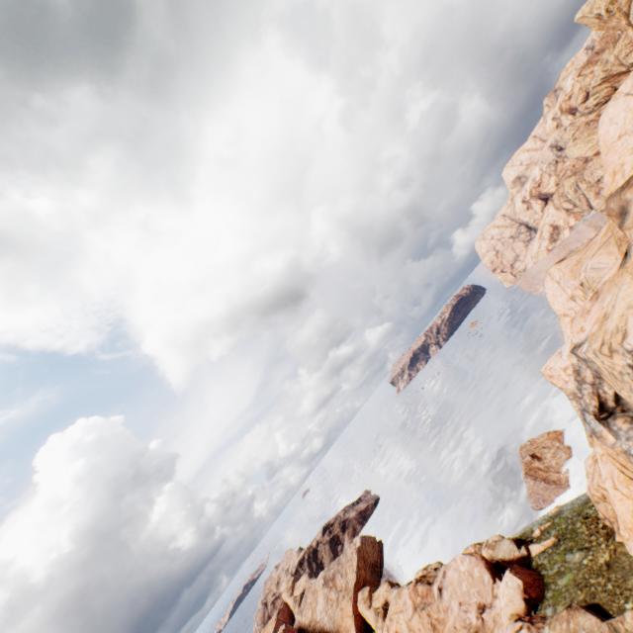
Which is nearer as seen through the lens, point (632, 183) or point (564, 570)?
point (632, 183)

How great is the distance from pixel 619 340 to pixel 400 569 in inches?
2905

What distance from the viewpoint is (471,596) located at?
116ft

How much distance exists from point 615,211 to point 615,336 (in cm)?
1812

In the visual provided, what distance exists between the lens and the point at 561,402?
5759 cm

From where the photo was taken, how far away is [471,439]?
260 ft

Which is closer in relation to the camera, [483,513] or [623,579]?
[623,579]

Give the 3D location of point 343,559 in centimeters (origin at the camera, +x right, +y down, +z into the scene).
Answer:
(660, 5888, 7675)

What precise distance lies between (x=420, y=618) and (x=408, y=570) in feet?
101

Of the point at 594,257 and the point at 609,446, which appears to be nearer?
the point at 609,446

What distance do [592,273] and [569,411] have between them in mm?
35448

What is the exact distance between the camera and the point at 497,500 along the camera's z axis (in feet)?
177

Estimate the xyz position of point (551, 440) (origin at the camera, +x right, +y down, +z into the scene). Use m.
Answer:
(38.01, 20.09, 51.22)

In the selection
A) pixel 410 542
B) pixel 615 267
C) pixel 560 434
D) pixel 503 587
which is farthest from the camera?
pixel 410 542

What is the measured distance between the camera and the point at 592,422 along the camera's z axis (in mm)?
17484

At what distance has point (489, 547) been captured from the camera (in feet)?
138

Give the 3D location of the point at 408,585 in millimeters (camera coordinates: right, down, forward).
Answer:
(12080, 35078, 41344)

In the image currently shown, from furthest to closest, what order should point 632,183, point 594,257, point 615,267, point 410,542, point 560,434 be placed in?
point 410,542 → point 560,434 → point 594,257 → point 615,267 → point 632,183

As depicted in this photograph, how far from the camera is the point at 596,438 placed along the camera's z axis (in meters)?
17.3

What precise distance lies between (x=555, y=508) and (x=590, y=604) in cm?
1896

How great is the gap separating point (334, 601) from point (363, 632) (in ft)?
41.0

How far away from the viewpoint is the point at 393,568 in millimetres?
68812

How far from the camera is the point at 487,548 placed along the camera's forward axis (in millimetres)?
42094
